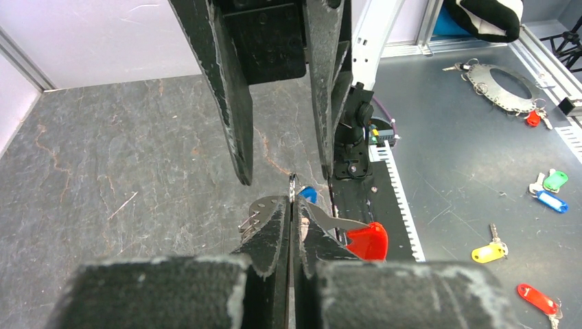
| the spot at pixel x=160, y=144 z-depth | 63.8 cm |
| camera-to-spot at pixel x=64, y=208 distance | 56.2 cm |
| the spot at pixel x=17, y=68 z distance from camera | 73.6 cm |
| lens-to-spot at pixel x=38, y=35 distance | 70.0 cm |
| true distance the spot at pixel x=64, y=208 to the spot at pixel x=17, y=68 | 44.5 cm |
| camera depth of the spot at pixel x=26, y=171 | 62.0 cm |
